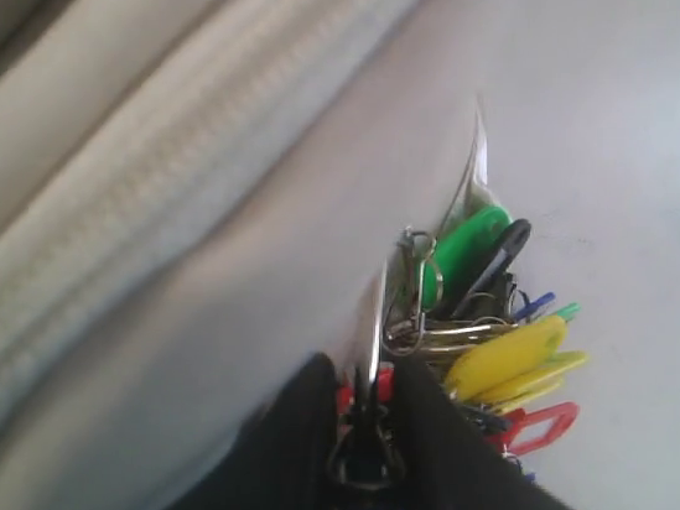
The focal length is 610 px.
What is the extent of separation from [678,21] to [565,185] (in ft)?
0.33

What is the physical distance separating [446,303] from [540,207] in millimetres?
79

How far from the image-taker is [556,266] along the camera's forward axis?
0.26 meters

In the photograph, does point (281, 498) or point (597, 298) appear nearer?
point (281, 498)

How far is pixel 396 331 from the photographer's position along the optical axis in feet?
0.64

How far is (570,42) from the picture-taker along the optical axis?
0.862 ft

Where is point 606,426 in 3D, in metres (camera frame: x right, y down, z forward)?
(0.116, 0.074, 0.266)

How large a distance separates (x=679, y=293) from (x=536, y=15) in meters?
0.14

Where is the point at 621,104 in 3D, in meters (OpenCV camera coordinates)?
(0.126, -0.067, 0.270)

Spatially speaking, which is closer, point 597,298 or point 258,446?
point 258,446

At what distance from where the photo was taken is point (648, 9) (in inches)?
10.82

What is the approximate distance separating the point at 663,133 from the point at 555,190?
6.4cm

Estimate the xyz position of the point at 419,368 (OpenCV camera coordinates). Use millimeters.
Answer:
(14, 20, 108)

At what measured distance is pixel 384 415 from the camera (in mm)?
107

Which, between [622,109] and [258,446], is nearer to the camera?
[258,446]

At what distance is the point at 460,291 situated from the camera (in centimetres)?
21.0

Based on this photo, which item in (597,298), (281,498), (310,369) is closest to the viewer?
(281,498)

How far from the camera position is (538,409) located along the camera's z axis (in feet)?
0.84

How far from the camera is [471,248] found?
21.3 cm

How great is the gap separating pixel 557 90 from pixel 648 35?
5.7 cm

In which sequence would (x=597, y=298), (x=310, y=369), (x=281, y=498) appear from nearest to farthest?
(x=281, y=498) → (x=310, y=369) → (x=597, y=298)

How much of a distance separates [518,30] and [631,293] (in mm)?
126

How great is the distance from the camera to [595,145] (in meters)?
0.27
